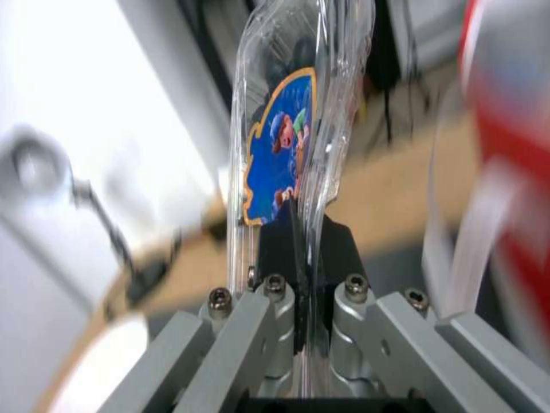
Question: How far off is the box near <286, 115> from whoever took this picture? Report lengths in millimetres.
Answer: 135

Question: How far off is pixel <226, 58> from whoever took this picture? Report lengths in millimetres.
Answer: 773

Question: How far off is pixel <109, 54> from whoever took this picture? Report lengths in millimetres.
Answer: 685

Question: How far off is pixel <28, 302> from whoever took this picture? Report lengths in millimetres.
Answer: 1057

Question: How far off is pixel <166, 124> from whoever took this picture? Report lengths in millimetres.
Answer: 752

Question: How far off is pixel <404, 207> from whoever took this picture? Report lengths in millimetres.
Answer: 505

